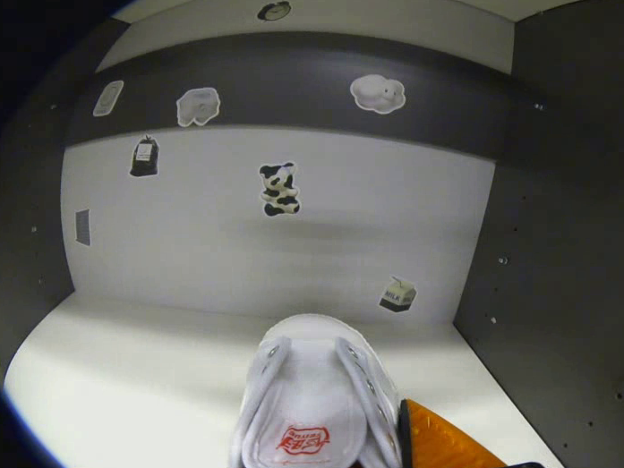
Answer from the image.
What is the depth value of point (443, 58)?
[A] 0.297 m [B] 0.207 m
B

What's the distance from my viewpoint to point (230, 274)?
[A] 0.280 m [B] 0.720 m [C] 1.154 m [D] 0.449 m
A

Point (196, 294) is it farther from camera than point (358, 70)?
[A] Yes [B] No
A

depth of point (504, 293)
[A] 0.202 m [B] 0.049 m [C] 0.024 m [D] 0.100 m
A

